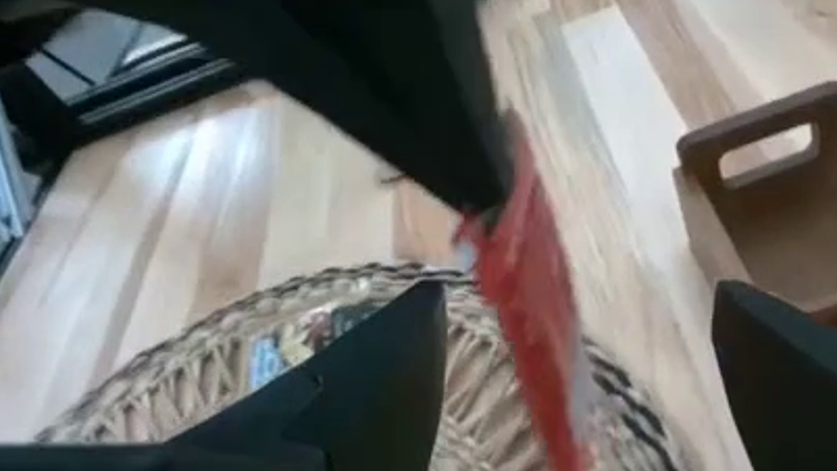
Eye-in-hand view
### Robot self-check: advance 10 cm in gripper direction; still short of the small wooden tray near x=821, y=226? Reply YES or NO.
YES

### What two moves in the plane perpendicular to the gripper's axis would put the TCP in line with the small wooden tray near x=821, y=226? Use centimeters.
11.9 cm right / 6.1 cm down

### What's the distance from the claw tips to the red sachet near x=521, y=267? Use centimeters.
Approximately 1.1 cm

